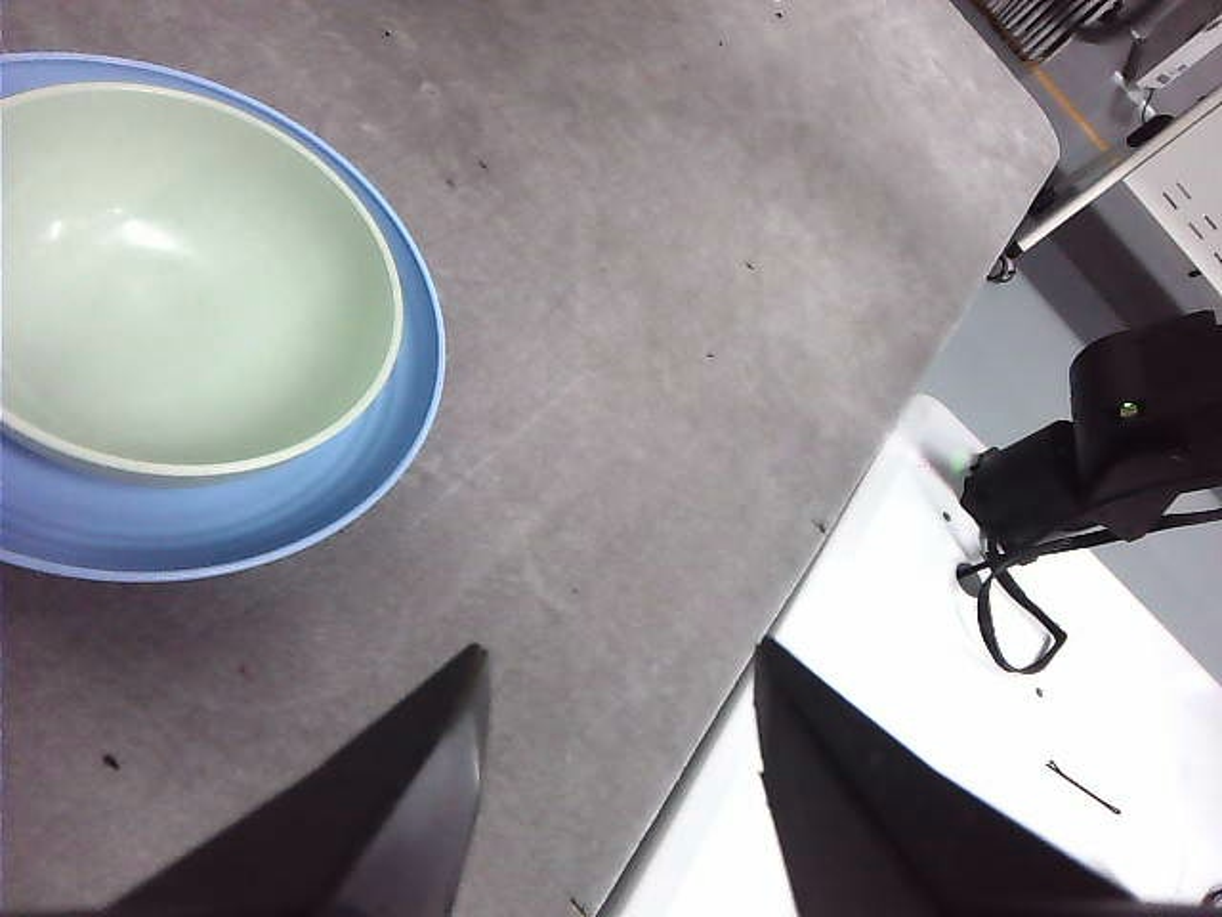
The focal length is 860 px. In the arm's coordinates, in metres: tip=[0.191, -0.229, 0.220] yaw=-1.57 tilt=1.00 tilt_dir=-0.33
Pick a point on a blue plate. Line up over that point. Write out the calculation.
Blue plate: at (69, 520)
Where the gripper would land: (342, 859)
Gap right in the image ≈ -0.095 m
Gap up in the image ≈ 0.069 m
Image right, in the arm's axes = (cos(yaw), sin(yaw)) = (cos(-1.57), sin(-1.57)) = (0.001, -1.000)
Image up, in the arm's axes = (-sin(yaw), cos(yaw)) = (1.000, 0.001)
Move = gap right × image right + gap up × image up = -0.095 × (0.001, -1.000) + 0.069 × (1.000, 0.001) = (0.069, 0.095) m
Target = tip + move = (0.191, -0.229) + (0.069, 0.095) = (0.260, -0.134) m
Distance to move = √(0.069² + 0.095²) = 0.117 m
Lined up before moving (within 0.02 m)? 0.117 ≥ 0.02, so no
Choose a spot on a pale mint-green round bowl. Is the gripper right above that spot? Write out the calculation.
Pale mint-green round bowl: at (201, 314)
Where the gripper would land: (342, 859)
Gap right in the image ≈ -0.083 m
Gap up in the image ≈ 0.158 m
Image right, in the arm's axes = (cos(yaw), sin(yaw)) = (cos(-1.57), sin(-1.57)) = (0.001, -1.000)
Image up, in the arm's axes = (-sin(yaw), cos(yaw)) = (1.000, 0.001)
Move = gap right × image right + gap up × image up = -0.083 × (0.001, -1.000) + 0.158 × (1.000, 0.001) = (0.158, 0.083) m
Target = tip + move = (0.191, -0.229) + (0.158, 0.083) = (0.349, -0.146) m
Distance to move = √(0.158² + 0.083²) = 0.178 m
Lined up (within 0.02 m)? 0.178 ≥ 0.02, so no
